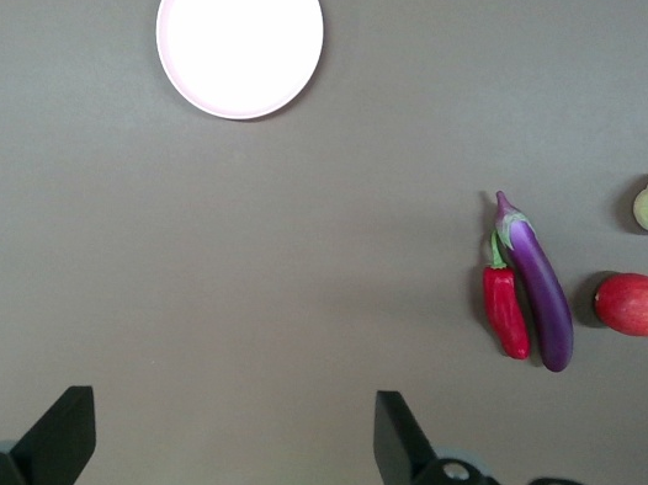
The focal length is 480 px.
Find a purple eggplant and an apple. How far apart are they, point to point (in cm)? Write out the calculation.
Purple eggplant: at (516, 235), depth ~ 57.6 cm
Apple: at (626, 294), depth ~ 56.2 cm
Gap across the image ~ 14.2 cm
Depth gap = 57.6 - 56.2 = 1.4 cm
Total distance = sqrt(gap across the image**2 + depth gap**2) = sqrt(14.2**2 + 1.4**2) = 14.3 cm
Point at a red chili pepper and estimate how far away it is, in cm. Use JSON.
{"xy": [503, 312], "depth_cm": 59.3}
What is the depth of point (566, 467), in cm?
66.3
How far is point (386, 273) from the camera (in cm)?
63.0
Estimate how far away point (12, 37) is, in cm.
60.2
